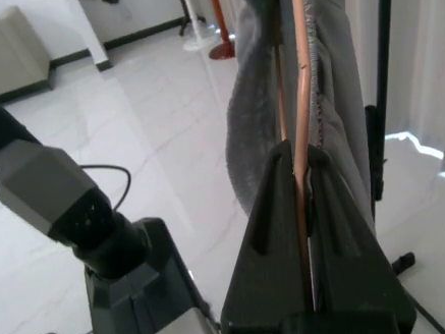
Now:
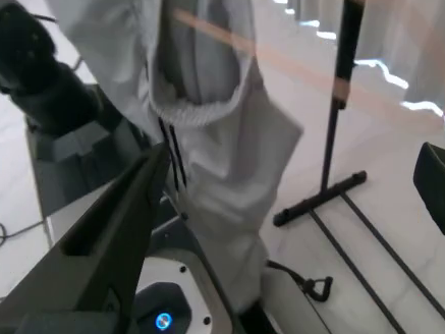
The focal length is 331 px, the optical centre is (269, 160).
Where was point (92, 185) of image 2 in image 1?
[144, 332]
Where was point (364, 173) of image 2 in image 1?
[411, 255]
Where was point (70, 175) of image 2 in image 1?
[125, 321]
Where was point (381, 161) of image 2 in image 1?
[429, 240]
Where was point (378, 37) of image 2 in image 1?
[403, 111]
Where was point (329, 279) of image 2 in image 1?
out of view
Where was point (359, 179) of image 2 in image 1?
[408, 262]
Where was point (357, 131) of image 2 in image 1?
[398, 208]
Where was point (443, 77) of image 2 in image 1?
out of view
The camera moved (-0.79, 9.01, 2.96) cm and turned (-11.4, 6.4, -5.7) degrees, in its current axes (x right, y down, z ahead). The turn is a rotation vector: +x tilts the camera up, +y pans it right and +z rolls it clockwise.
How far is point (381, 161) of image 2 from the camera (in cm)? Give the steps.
Same point in image 1: (429, 240)
Lens distortion: small
With the camera's turn undone = (429, 240) rotated by (11.4, -6.4, 5.7) degrees = (377, 183)
Shift in y = 183 - 161 = 22 px
Pixels from centre = 183 - 160 = 23 px
Depth = (focal length * move down - pixels from centre * move ahead) / shift = (331 * 9.01 - 23 * 2.96) / 22 = (2982.31 - 68.08) / 22 = 2914.23 / 22 = 132.5 cm
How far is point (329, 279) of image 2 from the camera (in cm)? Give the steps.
Same point in image 1: out of view, so can't triangulate
Depth ≈ 103.3 cm
